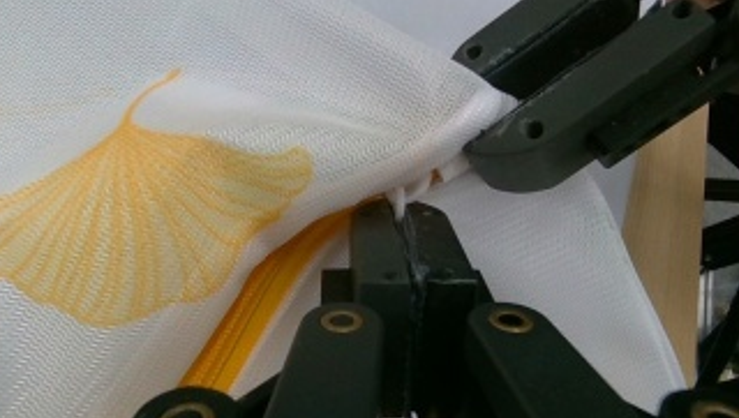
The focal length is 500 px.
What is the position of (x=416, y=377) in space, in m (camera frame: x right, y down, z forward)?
(0.007, 0.027, 0.079)

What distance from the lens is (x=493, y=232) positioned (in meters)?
0.145

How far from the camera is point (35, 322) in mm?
79

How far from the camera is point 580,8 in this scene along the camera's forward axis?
0.149 metres

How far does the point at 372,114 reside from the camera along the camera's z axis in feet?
0.374

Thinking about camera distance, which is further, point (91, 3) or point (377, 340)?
point (91, 3)

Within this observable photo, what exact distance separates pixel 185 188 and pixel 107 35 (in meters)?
0.048

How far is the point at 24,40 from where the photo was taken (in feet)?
0.415

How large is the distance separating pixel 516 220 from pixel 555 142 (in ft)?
0.101

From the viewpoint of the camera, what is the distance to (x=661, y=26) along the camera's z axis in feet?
0.431

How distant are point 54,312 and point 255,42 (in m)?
0.072

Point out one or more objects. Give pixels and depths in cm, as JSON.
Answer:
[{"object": "orange zipper", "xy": [252, 315], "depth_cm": 10.2}]

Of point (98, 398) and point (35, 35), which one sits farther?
point (35, 35)

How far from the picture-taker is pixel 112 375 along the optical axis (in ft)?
0.274

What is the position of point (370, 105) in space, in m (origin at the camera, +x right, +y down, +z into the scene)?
(0.000, -0.023, 0.114)

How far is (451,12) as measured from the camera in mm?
207

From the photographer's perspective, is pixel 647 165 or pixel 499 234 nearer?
pixel 499 234

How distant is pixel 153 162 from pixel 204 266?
2.2 centimetres
